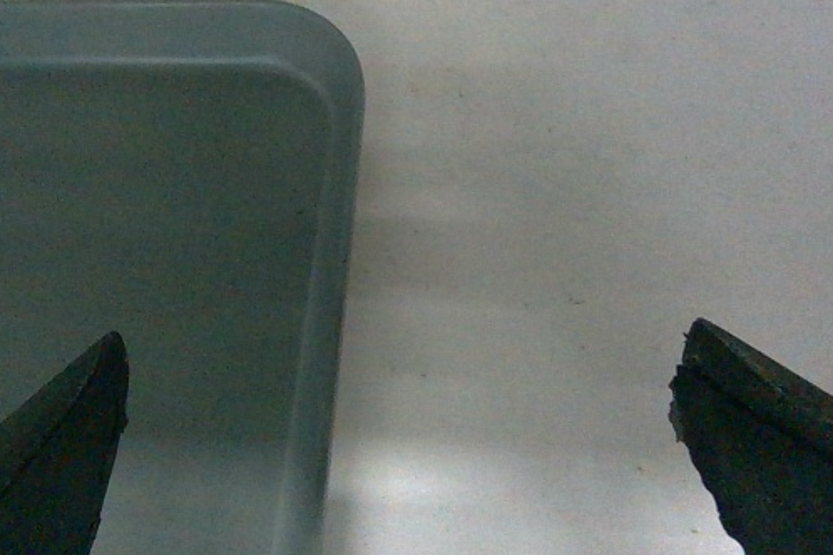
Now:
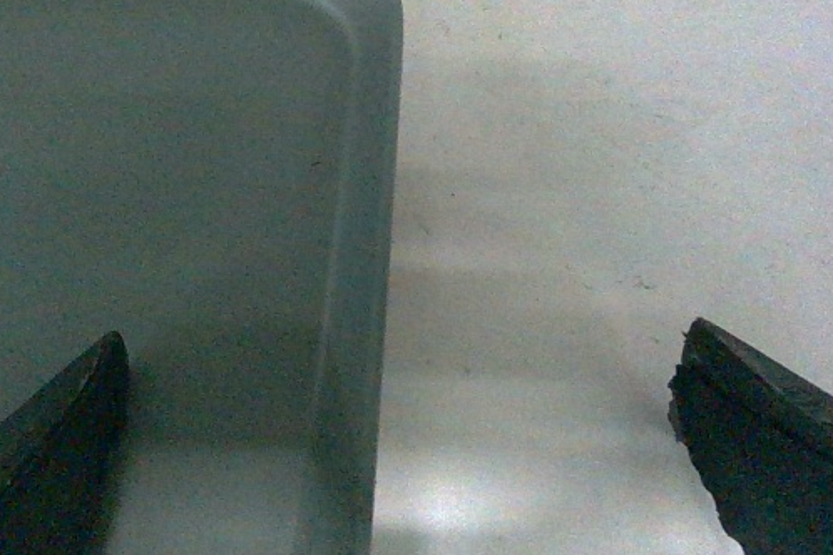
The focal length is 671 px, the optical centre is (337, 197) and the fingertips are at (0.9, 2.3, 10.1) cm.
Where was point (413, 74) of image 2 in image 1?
[386, 129]
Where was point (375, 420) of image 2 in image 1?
[332, 406]
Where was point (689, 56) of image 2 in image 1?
[625, 100]
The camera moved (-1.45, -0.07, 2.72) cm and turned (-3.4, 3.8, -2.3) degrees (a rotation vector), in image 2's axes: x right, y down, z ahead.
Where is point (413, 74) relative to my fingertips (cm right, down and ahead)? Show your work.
Same point in image 1: (386, 129)
Lens distortion: small
Without the rotation = (386, 129) rotated by (3.4, -3.8, 2.3) degrees = (345, 90)
Disparity in x = 345 − 413 = -68 px
Pixels from centre = 345 − 337 = 8 px
Depth = (focal length × move right − pixels from centre × move ahead) / disparity = (671 × (-1.45) − 8 × 2.72) / (-68) = (-972.95 − 21.76) / (-68) = -994.71 / (-68) = 14.6 cm
Right of the camera = (x − centre x) × depth / focal length = (413 − 337) × 14.6 / 671 = 1.7 cm
Down from the camera = (y − centre y) × depth / focal length = (74 − 197) × 14.6 / 671 = -2.7 cm
Offset = (right, down, depth) − fingertips = (1.7, -2.7, 14.6) − (0.9, 2.3, 10.1) = (0.8, -5.0, 4.5) cm
Would the fingertips close on that exact spot? no
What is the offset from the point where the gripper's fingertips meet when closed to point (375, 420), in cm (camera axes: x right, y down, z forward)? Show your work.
Same point in image 1: (332, 406)
Lens distortion: small
Without the rotation = (332, 406) rotated by (3.4, -3.8, 2.3) degrees = (280, 362)
Disparity in x = 280 − 375 = -95 px
Pixels from centre = 280 − 337 = -57 px
Depth = (focal length × move right − pixels from centre × move ahead) / disparity = (671 × (-1.45) − (-57) × 2.72) / (-95) = (-972.95 − (-155.04)) / (-95) = -817.91 / (-95) = 8.6 cm
Right of the camera = (x − centre x) × depth / focal length = (375 − 337) × 8.6 / 671 = 0.5 cm
Down from the camera = (y − centre y) × depth / focal length = (420 − 197) × 8.6 / 671 = 2.9 cm
Offset = (right, down, depth) − fingertips = (0.5, 2.9, 8.6) − (0.9, 2.3, 10.1) = (-0.4, 0.6, -1.5) cm
Would the fingertips close on that exact spot? yes
